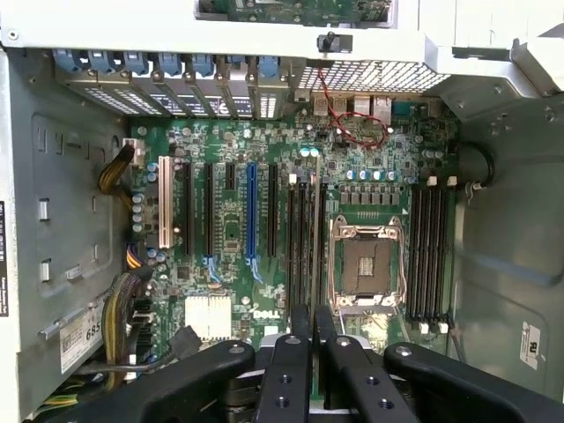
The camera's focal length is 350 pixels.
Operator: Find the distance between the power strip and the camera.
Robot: I don't see any power strip in this image.
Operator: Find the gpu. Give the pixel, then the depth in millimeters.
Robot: This photo doesn't show any gpu.
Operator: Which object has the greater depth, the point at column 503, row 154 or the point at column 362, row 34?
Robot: The point at column 503, row 154
